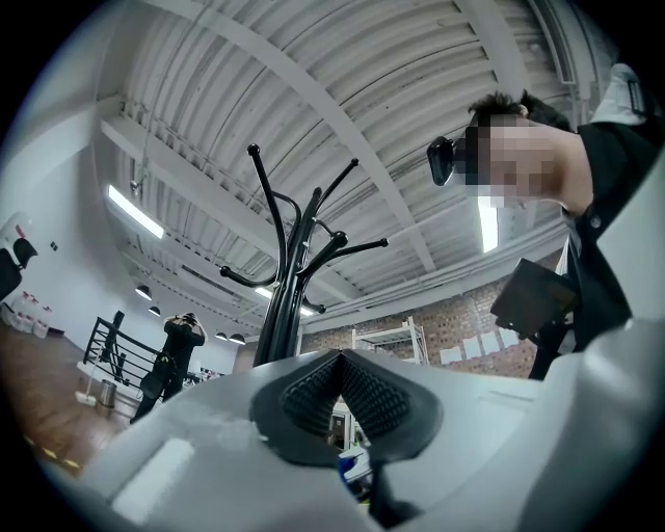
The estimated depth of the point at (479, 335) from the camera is 1.74 metres.
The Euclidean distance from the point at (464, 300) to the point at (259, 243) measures 3.21 metres.
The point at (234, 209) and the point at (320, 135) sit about 1.35 metres from each other.
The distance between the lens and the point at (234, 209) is 1.69 metres.
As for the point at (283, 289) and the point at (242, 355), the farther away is the point at (242, 355).
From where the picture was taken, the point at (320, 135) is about 1.22 metres away.
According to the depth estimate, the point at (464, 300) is 2.11 metres from the camera.
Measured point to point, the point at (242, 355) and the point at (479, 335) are 5.83 metres apart.
